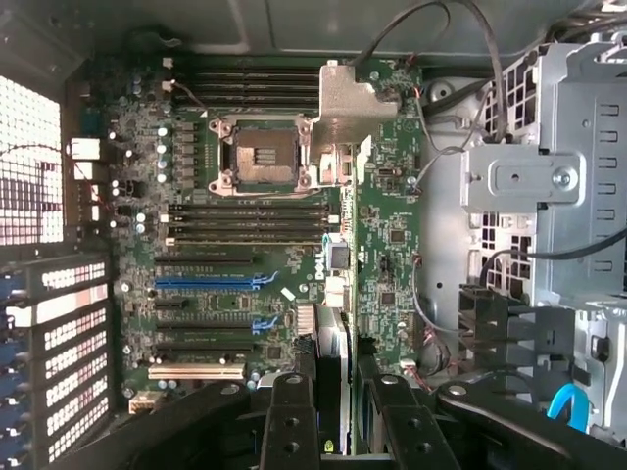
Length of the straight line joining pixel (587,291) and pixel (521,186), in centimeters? 9.3 cm
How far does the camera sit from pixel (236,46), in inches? 13.4 in
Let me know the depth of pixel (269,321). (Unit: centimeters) 35.9 cm
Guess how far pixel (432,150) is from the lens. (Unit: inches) 14.2 in
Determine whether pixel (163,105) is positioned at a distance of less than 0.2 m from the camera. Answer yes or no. No
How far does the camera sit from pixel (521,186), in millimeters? 279 mm
